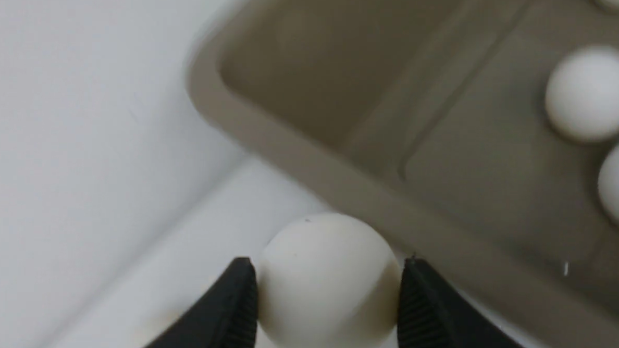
The estimated depth of the spot at pixel column 2, row 57 from the camera is 6.3 inches.
The spot at pixel column 10, row 189 lies at roughly 7.2 inches from the camera.
Seen from the camera, the spot at pixel column 543, row 109 lies at a depth of 9.6 inches.
Straight-line distance, the spot at pixel column 12, row 104 to the spot at pixel column 543, row 109: 9.4 inches.
Straight-line distance, the spot at pixel column 562, row 208 to the spot at pixel column 2, row 57: 9.0 inches.
